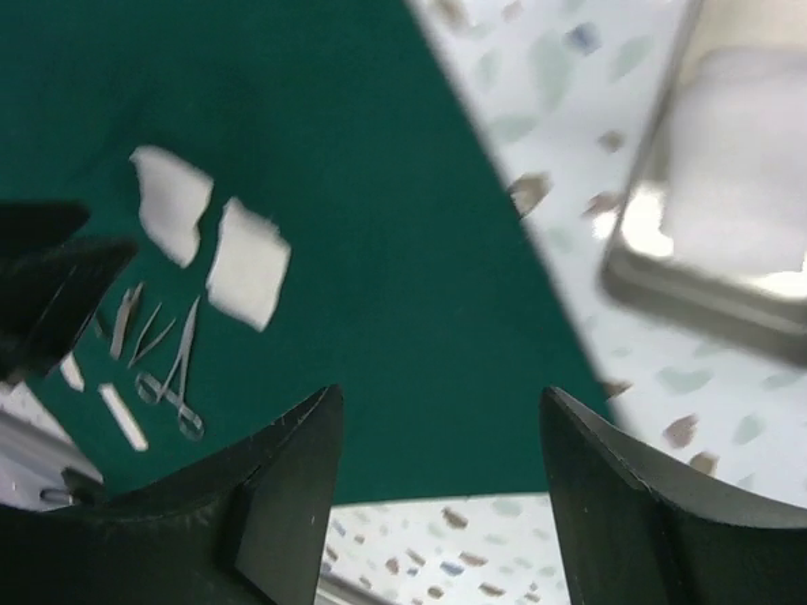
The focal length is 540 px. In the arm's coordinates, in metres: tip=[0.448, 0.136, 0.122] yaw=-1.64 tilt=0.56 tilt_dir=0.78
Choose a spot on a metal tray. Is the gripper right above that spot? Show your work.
Metal tray: pixel (802, 319)
Where the gripper would land: (551, 261)
Offset right in the picture ≈ 0.101 m
Offset up in the picture ≈ -0.007 m
Picture right, in the arm's axes = (cos(yaw), sin(yaw)) = (cos(-1.64), sin(-1.64)) = (-0.069, -0.998)
Picture up, in the arm's axes = (-sin(yaw), cos(yaw)) = (0.998, -0.069)
Move = offset right × picture right + offset up × picture up = 0.101 × (-0.069, -0.998) + (-0.007) × (0.998, -0.069) = (-0.014, -0.100) m
Goal = tip + move = (0.448, 0.136) + (-0.014, -0.100) = (0.434, 0.036) m
Distance to move = √((-0.014)² + (-0.100)²) = 0.101 m
Lined up (within 0.02 m)? 0.101 ≥ 0.02, so no
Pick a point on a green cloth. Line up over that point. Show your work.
Green cloth: pixel (320, 115)
Where the gripper would land: (551, 261)
Offset right in the picture ≈ -0.116 m
Offset up in the picture ≈ 0.054 m
Picture right, in the arm's axes = (cos(yaw), sin(yaw)) = (cos(-1.64), sin(-1.64)) = (-0.069, -0.998)
Picture up, in the arm's axes = (-sin(yaw), cos(yaw)) = (0.998, -0.069)
Move = offset right × picture right + offset up × picture up = -0.116 × (-0.069, -0.998) + 0.054 × (0.998, -0.069) = (0.062, 0.112) m
Goal = tip + move = (0.448, 0.136) + (0.062, 0.112) = (0.510, 0.248) m
Distance to move = √(0.062² + 0.112²) = 0.128 m
Lined up before the move (within 0.02 m)? 0.128 ≥ 0.02, so no
